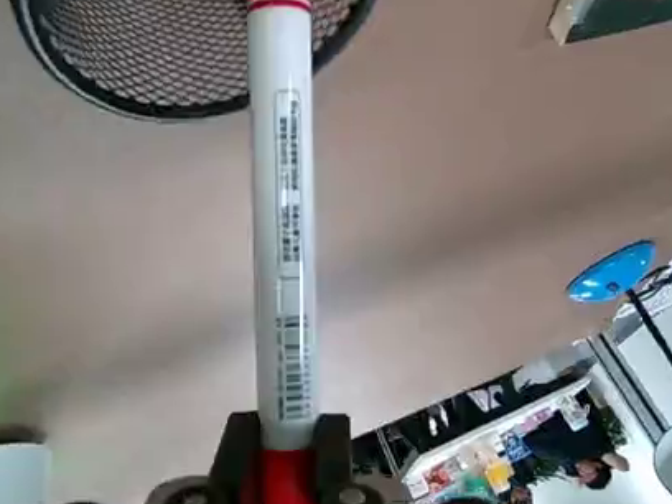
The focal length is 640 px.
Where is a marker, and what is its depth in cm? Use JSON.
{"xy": [280, 10], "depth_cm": 14.6}
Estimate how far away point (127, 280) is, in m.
0.43
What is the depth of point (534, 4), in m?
0.36
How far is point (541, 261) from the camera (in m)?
0.77
